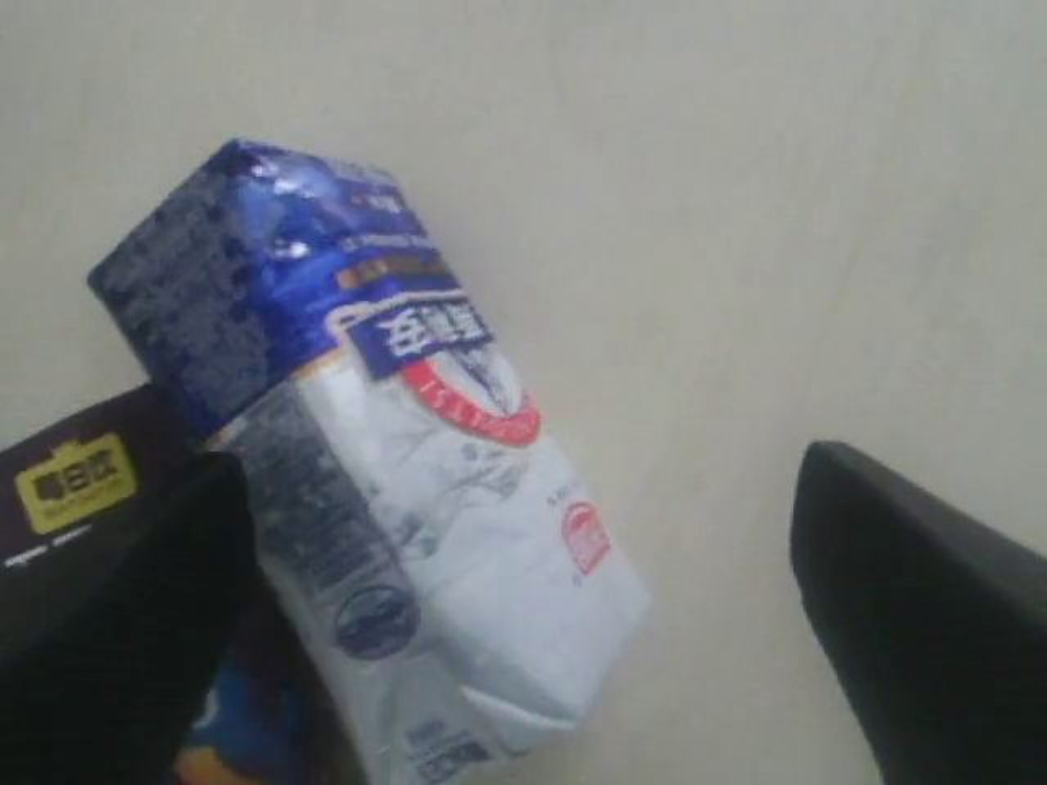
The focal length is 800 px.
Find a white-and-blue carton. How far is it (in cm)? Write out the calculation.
Location: (411, 493)
Opposite edges: (210, 157), (539, 742)
Span in pixels = √((539 - 210)² + (742 - 157)²) = 671 px
True span ≈ 10.2 cm
Depth = focal length · true span / span in pixels = 800 · 10.2 / 671 = 12.2 cm
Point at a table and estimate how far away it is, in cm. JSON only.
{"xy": [736, 246], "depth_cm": 16.8}
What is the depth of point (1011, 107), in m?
0.163
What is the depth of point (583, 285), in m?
0.172
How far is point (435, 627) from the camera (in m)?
0.116
